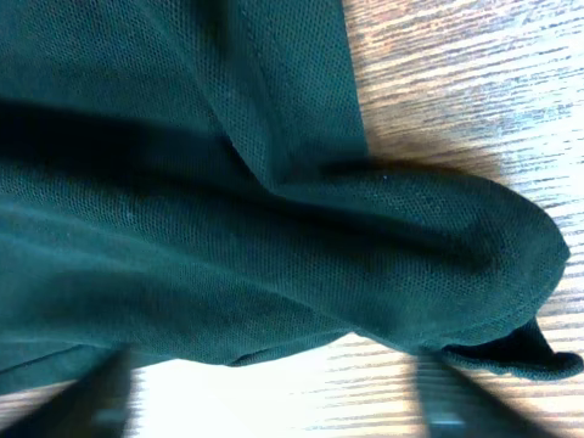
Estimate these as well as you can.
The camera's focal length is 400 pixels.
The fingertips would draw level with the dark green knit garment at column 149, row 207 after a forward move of 2.7 centimetres.
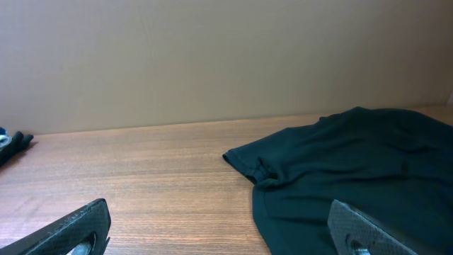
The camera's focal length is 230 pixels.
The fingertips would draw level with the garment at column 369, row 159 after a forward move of 27.2 centimetres.
